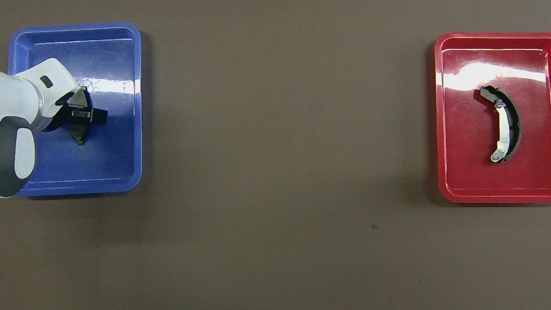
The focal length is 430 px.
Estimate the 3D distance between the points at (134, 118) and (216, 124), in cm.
15.9
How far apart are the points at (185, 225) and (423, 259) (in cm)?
46.6
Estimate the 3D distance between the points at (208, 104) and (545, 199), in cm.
67.5
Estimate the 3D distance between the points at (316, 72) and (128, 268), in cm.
52.8
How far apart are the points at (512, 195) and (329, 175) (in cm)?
35.0
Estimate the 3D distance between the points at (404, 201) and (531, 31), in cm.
43.0
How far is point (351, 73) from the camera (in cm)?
87.2
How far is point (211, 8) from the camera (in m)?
0.89
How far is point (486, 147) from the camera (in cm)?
84.8
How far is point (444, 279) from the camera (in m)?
0.82
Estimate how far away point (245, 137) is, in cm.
85.0
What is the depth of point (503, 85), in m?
0.86
